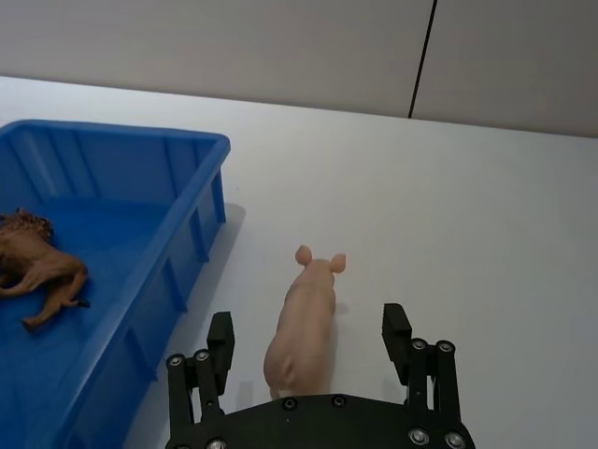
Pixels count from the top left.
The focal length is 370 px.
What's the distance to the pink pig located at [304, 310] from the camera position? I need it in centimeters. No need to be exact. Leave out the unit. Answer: 19
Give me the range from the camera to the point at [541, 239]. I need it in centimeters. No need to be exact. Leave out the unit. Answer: 31
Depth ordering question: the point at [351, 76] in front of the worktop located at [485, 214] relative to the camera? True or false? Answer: false
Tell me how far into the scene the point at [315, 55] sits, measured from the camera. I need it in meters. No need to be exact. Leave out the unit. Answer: 0.47
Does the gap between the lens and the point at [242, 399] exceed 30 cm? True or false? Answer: false
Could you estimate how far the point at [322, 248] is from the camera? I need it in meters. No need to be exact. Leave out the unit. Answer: 0.30
